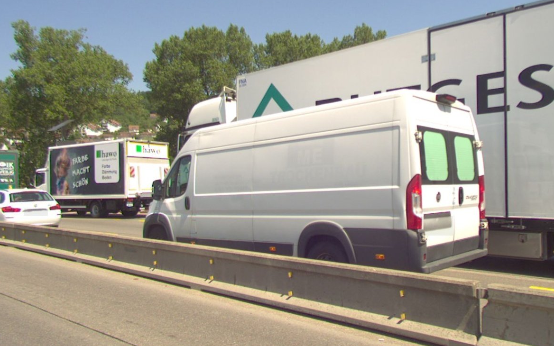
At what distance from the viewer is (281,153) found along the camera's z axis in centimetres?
659

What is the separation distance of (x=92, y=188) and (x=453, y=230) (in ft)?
70.0

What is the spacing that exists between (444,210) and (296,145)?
225 cm

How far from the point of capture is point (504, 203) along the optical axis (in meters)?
6.22

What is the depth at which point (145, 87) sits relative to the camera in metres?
76.0

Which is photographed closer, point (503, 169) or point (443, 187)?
point (443, 187)

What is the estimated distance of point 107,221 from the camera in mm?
23362

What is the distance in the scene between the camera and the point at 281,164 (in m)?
6.55

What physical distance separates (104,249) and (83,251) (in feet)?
2.84

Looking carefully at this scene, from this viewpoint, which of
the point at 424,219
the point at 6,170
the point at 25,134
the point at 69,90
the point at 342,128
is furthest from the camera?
the point at 25,134

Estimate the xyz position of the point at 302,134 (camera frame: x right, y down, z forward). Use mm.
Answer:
(354, -495, 6319)

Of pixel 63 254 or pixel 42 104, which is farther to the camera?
pixel 42 104

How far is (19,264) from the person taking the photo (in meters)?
9.68

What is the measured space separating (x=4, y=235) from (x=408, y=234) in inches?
450

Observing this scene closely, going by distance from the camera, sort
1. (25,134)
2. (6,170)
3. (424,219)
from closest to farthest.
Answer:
(424,219)
(6,170)
(25,134)

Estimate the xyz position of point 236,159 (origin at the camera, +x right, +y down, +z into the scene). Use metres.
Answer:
(-0.60, -0.20, 7.27)

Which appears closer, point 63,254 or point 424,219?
point 424,219

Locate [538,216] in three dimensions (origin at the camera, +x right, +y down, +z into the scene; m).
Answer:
(3.97, 0.64, 6.88)

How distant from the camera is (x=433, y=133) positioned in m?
4.95

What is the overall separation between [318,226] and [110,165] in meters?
18.6

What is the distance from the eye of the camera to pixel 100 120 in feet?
247

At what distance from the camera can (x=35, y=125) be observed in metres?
70.7

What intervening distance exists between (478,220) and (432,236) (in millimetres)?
1030
